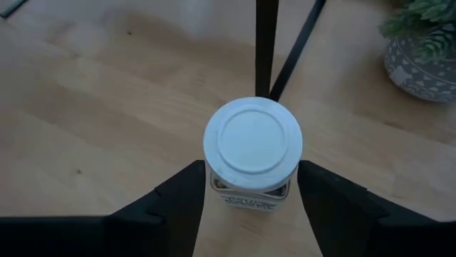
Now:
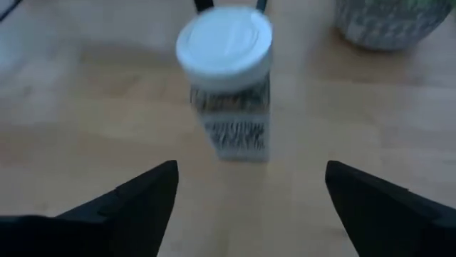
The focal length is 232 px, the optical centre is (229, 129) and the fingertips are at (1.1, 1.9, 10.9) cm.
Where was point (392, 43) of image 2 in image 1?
[435, 97]
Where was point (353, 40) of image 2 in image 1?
[396, 82]
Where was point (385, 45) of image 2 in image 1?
[427, 97]
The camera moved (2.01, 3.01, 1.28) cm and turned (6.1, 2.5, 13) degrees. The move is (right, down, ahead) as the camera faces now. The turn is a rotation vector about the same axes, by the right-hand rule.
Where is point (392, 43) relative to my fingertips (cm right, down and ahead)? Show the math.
In image 1: (435, 97)
Lens distortion: small
With the camera's turn undone = (435, 97) rotated by (-6.1, -2.5, -13) degrees = (405, 81)
Disparity in y = 81 - 43 = 38 px
Pixels from centre = 81 - 129 = -48 px
Depth = (focal length * move down - pixels from centre * move ahead) / disparity = (232 * 3.01 - (-48) * 1.28) / 38 = (698.32 - (-61.44)) / 38 = 759.76 / 38 = 20.0 cm
Right of the camera ~ 14.3 cm
Down from the camera ~ -7.5 cm
From the fingertips = (right, down, depth) - fingertips = (14.3, -7.5, 20.0) - (1.1, 1.9, 10.9) = (13.2, -9.4, 9.1) cm
Would closing now pinch that exact spot? no
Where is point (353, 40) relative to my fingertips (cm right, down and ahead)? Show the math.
In image 1: (396, 82)
Lens distortion: small
With the camera's turn undone = (396, 82) rotated by (-6.1, -2.5, -13) degrees = (366, 75)
Disparity in y = 75 - 40 = 35 px
Pixels from centre = 75 - 129 = -54 px
Depth = (focal length * move down - pixels from centre * move ahead) / disparity = (232 * 3.01 - (-54) * 1.28) / 35 = (698.32 - (-69.12)) / 35 = 767.44 / 35 = 21.9 cm
Right of the camera = (x - centre x) * depth / focal length = (353 - 229) * 21.9 / 232 = 11.7 cm
Down from the camera = (y - centre y) * depth / focal length = (40 - 129) * 21.9 / 232 = -8.4 cm
From the fingertips = (right, down, depth) - fingertips = (11.7, -8.4, 21.9) - (1.1, 1.9, 10.9) = (10.6, -10.3, 11.0) cm
Would closing now pinch that exact spot? no
